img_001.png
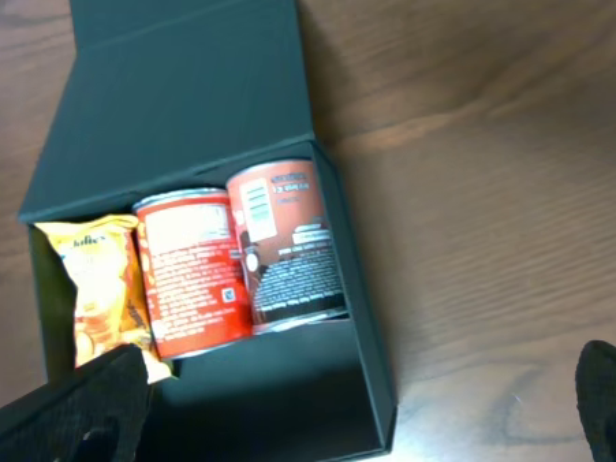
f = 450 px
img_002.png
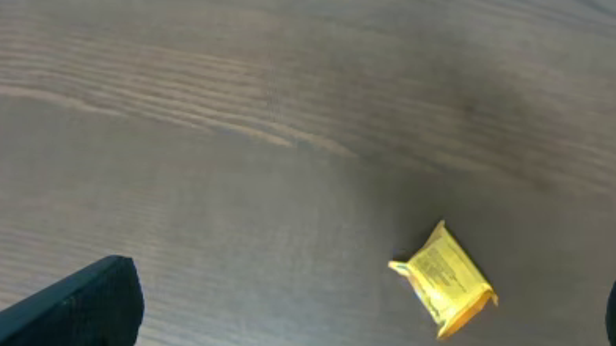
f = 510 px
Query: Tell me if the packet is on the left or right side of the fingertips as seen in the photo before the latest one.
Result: left
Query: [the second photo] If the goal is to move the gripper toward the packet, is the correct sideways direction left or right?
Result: right
